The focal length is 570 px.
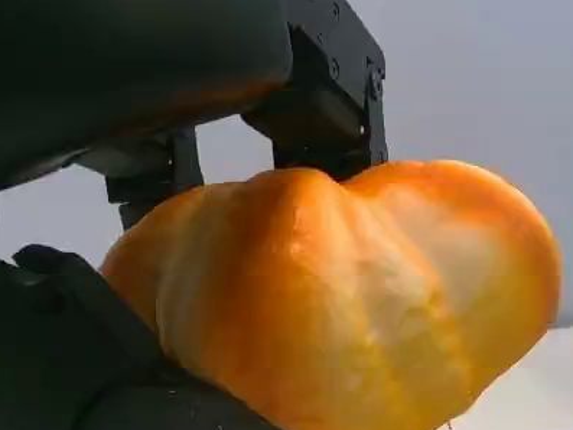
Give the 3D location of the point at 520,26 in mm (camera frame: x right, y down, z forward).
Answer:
(167, -135, 405)

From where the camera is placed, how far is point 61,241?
48.1 cm

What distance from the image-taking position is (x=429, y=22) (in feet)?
1.339

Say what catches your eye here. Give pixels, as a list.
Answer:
- bread [344,295]

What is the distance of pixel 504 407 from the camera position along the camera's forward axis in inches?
13.25

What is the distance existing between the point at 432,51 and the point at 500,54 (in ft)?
0.162

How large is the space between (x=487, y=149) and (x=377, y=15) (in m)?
0.130

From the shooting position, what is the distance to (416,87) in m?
0.422

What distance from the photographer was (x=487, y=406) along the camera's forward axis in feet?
1.113

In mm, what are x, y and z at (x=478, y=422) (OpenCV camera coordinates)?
(110, 120, 320)

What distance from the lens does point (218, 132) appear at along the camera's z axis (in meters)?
0.442

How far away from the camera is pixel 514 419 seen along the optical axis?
1.058ft

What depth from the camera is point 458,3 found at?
403mm
